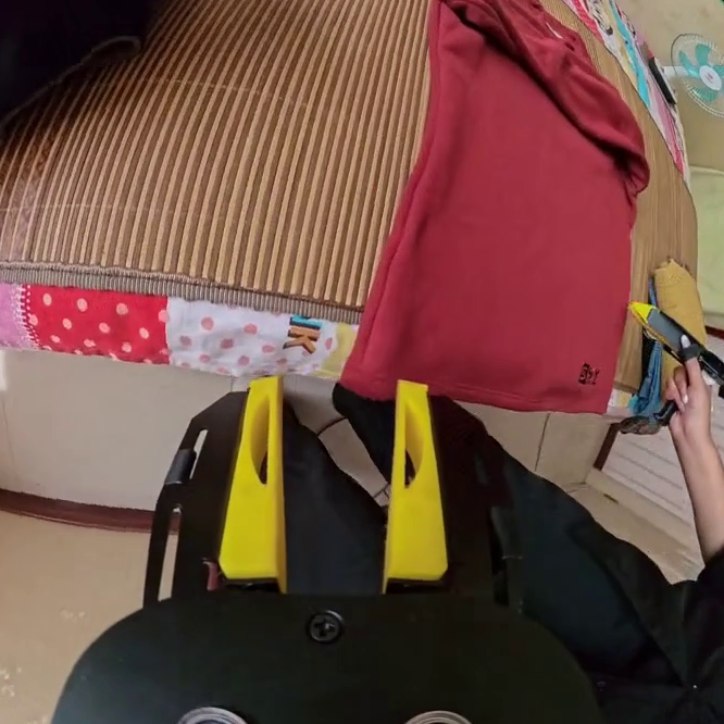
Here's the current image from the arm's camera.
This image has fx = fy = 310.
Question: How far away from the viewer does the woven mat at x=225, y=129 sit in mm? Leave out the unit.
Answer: 198

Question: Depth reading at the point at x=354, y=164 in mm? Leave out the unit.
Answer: 256

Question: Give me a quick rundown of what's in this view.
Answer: A dark red garment is laid out on a bed covered with a brown striped mat, with colourful patterned fabric showing along the edge. A black gripper with yellow fingers is in the foreground, and a person's hand on the right is holding another black and yellow tool. A fan is visible in the background at the top right.

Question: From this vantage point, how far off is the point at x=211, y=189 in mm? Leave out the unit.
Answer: 207

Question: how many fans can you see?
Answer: One

